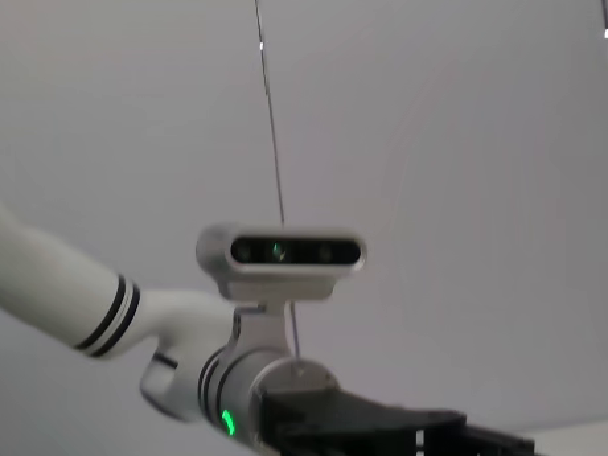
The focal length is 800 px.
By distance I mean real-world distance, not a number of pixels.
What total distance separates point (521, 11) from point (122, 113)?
1.506 ft

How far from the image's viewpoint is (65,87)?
0.83m

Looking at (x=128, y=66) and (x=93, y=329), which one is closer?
(x=93, y=329)

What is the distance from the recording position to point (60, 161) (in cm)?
83.0

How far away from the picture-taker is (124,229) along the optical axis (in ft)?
2.77

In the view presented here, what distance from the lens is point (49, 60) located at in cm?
82.6

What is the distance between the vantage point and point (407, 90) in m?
0.89

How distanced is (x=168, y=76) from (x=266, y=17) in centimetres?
12.4

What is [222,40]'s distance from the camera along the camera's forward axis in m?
0.85

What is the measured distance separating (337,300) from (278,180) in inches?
5.90

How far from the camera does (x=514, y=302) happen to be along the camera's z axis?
920 mm

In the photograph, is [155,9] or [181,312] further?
[155,9]

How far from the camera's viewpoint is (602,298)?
3.069 ft

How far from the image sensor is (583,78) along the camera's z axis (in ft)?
3.03

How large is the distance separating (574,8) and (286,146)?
0.37 m

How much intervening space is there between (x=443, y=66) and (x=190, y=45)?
281mm

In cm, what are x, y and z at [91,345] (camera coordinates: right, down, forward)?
(-13.1, 7.3, 49.7)

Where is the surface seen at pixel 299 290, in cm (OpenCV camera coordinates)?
(-0.3, 4.0, 51.4)

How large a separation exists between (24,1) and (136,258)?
286mm

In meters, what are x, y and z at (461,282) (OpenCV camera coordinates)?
(0.179, 0.062, 0.910)

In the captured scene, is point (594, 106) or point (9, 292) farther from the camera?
point (594, 106)
